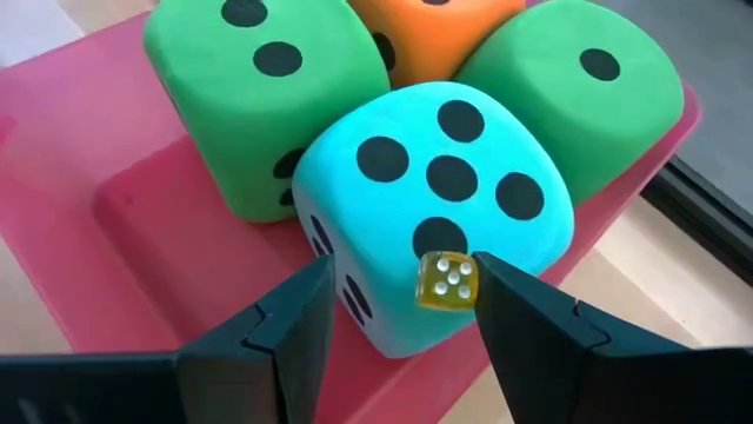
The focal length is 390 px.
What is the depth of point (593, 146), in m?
0.14
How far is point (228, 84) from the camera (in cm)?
12.9
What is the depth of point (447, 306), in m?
0.10
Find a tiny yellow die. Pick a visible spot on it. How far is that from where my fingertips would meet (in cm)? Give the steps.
Where the fingertips would meet: pixel (411, 275), depth: about 10.9 cm
Tiny yellow die: pixel (447, 283), depth: about 10.0 cm
Forward = object depth - fingertip depth = 10.0 - 10.9 = -0.9 cm
Right of the fingertips: about 0.8 cm
Down from the fingertips: about 0.0 cm
Straight-line distance = sqrt(forward^2 + right^2 + down^2) = sqrt((-0.9)^2 + 0.8^2 + 0.0^2) = 1.2 cm
